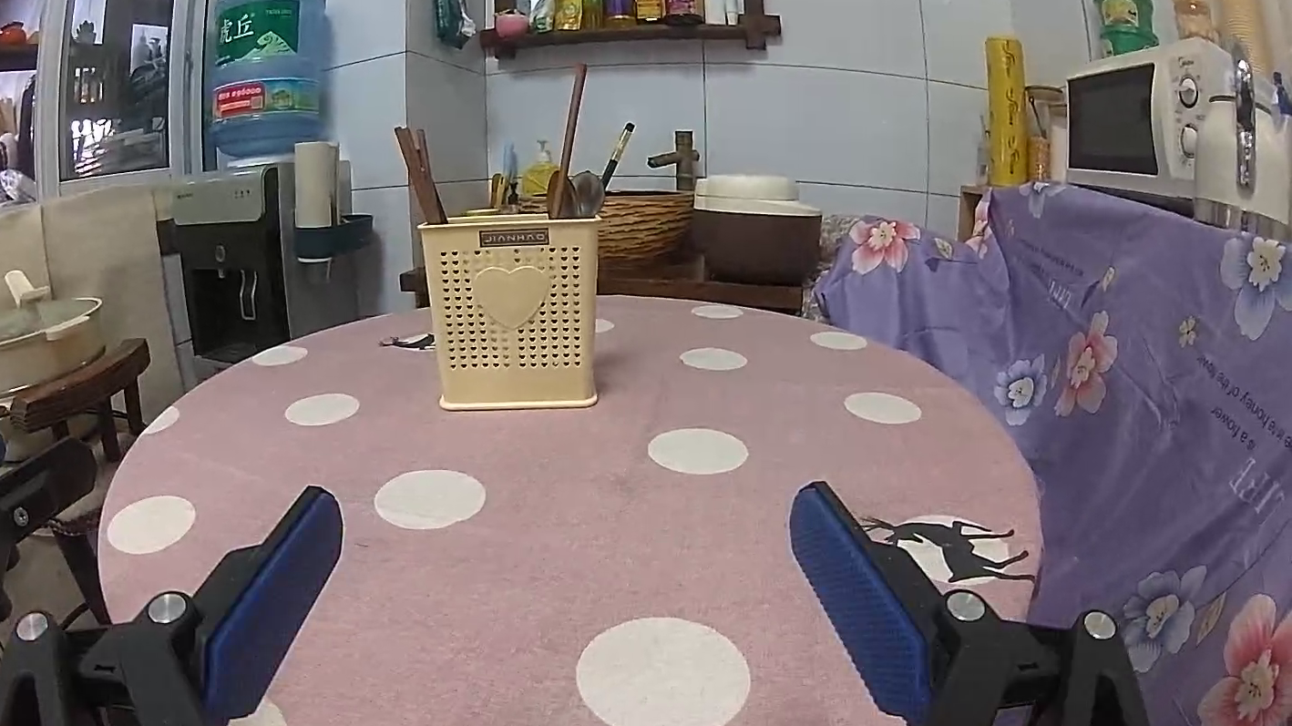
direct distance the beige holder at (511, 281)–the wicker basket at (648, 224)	65.2 cm.
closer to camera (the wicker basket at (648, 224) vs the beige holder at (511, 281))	The beige holder.
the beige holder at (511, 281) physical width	12.9 cm.
